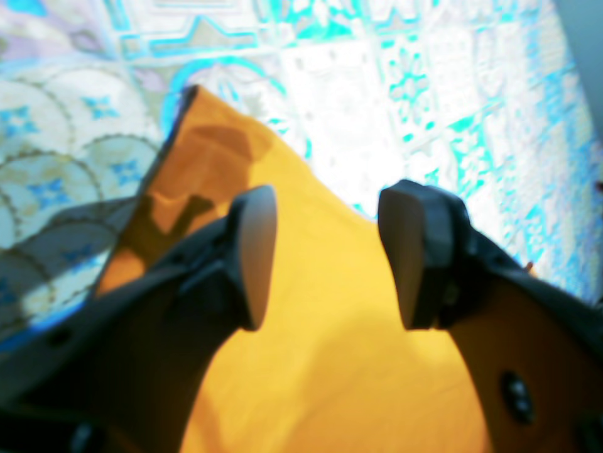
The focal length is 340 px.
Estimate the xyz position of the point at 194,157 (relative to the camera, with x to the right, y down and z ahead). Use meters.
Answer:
(-0.054, -0.036, 0.185)

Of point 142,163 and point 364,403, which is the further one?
point 364,403

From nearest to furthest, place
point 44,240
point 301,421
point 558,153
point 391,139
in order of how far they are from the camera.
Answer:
point 44,240, point 301,421, point 391,139, point 558,153

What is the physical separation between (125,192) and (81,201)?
0.017m

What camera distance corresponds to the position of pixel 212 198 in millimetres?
192

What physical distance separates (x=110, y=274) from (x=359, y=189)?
0.544ft

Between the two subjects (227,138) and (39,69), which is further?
(227,138)

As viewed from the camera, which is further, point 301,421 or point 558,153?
point 558,153

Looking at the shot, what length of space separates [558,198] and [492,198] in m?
0.280

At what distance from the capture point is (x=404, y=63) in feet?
0.957

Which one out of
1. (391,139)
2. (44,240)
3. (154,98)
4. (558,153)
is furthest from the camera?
(558,153)

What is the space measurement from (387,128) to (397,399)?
0.756 ft

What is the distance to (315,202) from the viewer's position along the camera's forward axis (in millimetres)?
234

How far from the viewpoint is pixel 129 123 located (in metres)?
0.172

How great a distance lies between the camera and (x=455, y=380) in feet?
1.097

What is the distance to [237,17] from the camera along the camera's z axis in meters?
0.202

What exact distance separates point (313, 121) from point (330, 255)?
9.3cm

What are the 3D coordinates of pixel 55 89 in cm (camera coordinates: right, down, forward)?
(-10.2, -5.7, 15.7)

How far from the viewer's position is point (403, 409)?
0.287 meters

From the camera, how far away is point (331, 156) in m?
0.240

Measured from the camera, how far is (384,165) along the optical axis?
27.2cm

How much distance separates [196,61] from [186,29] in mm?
16

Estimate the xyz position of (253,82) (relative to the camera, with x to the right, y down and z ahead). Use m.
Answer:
(-0.027, -0.084, 0.207)
